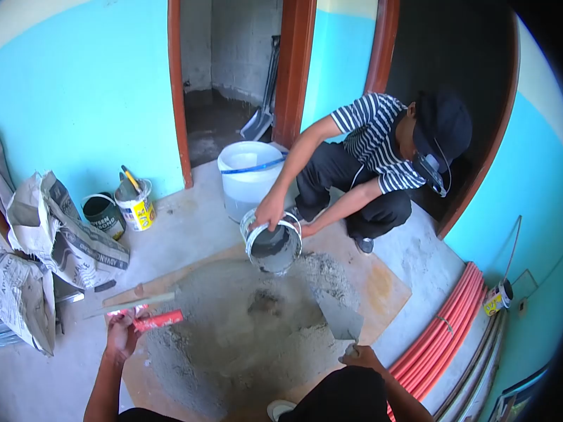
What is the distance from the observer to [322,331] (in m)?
0.63

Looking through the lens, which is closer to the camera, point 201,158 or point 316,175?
point 316,175

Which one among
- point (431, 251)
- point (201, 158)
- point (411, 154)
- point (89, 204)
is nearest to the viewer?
point (411, 154)

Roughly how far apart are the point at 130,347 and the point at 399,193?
2.902 feet

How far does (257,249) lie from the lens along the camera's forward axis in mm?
773

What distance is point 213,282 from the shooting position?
725 millimetres

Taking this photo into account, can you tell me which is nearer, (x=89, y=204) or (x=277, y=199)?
(x=277, y=199)

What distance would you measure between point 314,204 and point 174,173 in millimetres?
740

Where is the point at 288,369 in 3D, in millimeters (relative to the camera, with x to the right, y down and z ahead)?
(40, 486, 537)

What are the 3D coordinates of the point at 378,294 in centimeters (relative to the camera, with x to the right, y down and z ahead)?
(43.5, 35.8, 82.7)

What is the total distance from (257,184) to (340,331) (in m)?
0.62

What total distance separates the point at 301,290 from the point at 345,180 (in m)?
0.47

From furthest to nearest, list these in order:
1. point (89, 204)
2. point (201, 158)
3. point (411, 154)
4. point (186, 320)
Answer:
1. point (201, 158)
2. point (89, 204)
3. point (186, 320)
4. point (411, 154)

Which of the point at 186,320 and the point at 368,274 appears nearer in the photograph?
the point at 186,320

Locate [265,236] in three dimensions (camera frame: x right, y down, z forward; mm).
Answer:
(-64, 101, 855)

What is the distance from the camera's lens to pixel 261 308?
72.9 cm

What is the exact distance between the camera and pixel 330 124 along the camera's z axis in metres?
0.62

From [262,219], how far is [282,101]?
3.795 feet

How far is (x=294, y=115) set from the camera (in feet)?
4.61

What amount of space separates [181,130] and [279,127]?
83.3cm

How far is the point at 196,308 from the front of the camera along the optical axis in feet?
2.11

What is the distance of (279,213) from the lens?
1.939ft

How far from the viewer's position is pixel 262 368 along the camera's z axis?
0.51 metres
